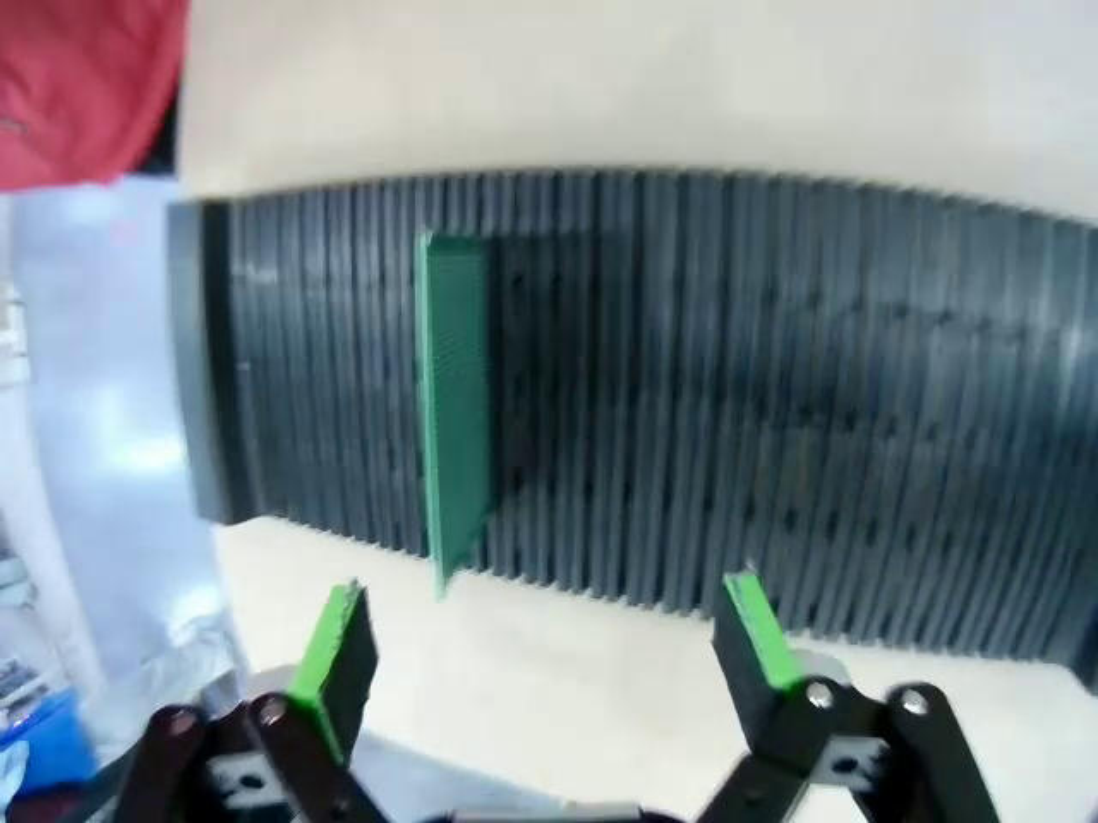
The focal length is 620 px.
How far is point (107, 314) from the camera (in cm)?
163.2
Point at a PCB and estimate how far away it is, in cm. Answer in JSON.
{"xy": [453, 414], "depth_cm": 21.4}
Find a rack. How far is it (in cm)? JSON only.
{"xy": [771, 395], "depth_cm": 21.2}
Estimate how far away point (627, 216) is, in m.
0.215
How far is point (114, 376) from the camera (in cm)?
168.8
